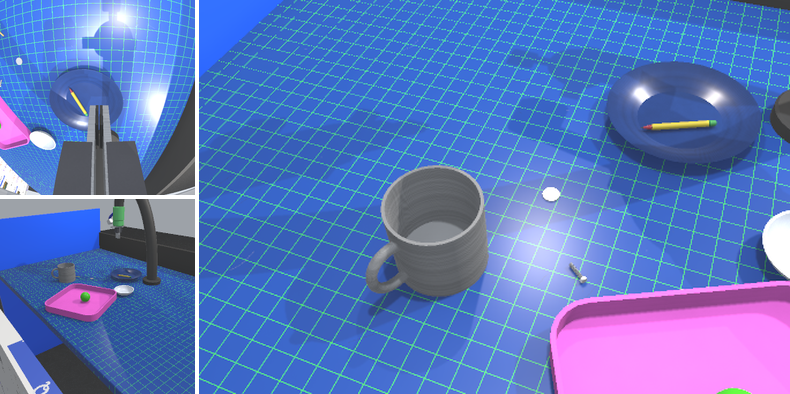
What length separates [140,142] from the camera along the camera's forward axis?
392 millimetres

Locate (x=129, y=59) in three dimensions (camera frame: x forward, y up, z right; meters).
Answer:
(0.252, 0.077, 0.064)

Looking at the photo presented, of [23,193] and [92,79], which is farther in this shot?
[23,193]

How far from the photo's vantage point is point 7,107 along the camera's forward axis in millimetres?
334

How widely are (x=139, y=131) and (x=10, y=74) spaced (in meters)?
0.389

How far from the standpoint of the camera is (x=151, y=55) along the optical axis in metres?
0.244

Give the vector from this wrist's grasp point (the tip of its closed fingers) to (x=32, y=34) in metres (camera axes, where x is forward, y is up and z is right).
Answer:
(0.138, 0.145, -0.139)

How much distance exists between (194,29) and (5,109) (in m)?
0.529

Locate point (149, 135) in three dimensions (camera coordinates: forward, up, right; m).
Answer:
(0.371, -0.117, 0.160)

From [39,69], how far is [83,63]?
10.2 centimetres

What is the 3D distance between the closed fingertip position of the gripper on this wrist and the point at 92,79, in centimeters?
18.5

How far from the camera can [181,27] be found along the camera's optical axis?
0.203 metres

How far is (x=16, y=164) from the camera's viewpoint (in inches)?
22.18

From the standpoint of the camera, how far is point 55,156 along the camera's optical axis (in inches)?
18.09

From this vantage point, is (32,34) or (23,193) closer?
(32,34)

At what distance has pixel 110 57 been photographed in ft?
0.829

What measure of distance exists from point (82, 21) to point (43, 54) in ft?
0.343

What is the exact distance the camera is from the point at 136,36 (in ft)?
0.740

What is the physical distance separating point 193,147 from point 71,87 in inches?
13.22

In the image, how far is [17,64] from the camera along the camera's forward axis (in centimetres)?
26.3

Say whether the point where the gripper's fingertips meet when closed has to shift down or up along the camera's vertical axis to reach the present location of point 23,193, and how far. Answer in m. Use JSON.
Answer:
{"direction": "down", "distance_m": 0.942}

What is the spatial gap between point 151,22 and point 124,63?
10.2cm

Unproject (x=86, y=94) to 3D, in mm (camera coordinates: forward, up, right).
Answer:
(297, 6, -25)
